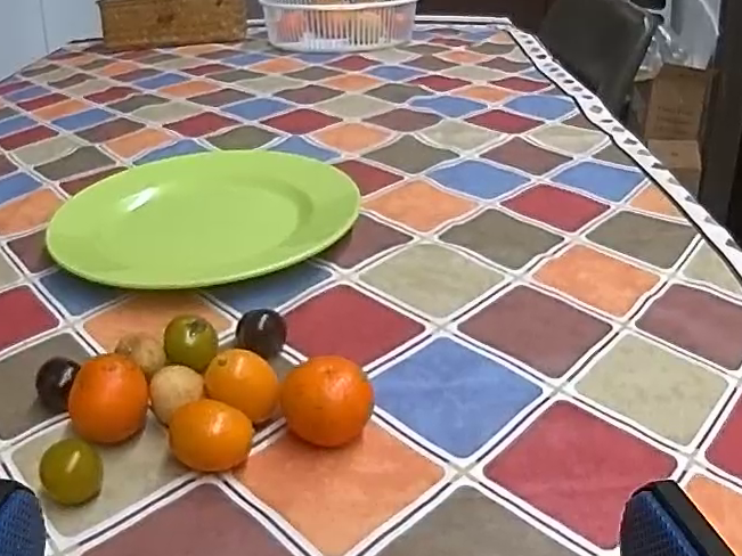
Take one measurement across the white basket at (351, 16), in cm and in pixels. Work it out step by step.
Actual size ≈ 23.2 cm
Edges: (265, 23), (414, 14)
Apparent size = √((414 − 265)² + (23 − 14)²) = 149 px
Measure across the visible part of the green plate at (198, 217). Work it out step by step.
Actual size ≈ 21.8 cm
Edges: (48, 250), (357, 188)
Apparent size = √((357 − 48)² + (250 − 188)²) = 315 px
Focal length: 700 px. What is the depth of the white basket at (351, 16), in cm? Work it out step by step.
Distance from the camera = focal length × actual size ÷ apparent size = 700 × 23.2 ÷ 149 = 109.0 cm
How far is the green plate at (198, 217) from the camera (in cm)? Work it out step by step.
Distance from the camera = focal length × actual size ÷ apparent size = 700 × 21.8 ÷ 315 = 48.4 cm
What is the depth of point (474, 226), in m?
0.484
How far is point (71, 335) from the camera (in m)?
0.379
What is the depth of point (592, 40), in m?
0.847
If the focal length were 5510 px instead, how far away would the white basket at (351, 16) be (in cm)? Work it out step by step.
Distance from the camera = focal length × actual size ÷ apparent size = 5510 × 23.2 ÷ 149 = 857.9 cm
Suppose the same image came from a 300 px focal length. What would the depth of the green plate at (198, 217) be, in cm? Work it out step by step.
Distance from the camera = focal length × actual size ÷ apparent size = 300 × 21.8 ÷ 315 = 20.8 cm
